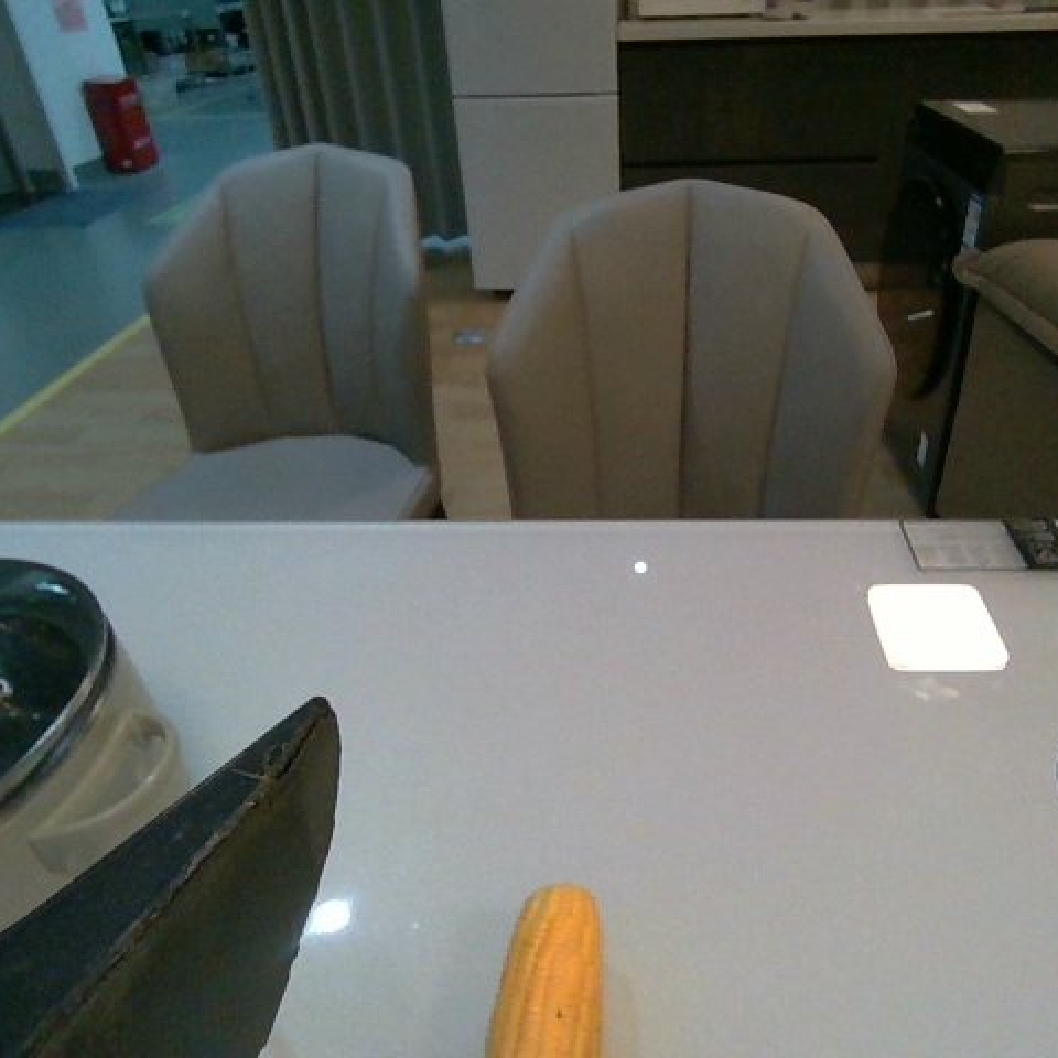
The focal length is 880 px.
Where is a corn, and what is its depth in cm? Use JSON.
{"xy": [549, 970], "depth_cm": 37.4}
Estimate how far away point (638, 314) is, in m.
1.039
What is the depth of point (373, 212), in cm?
125.5
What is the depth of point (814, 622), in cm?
68.4
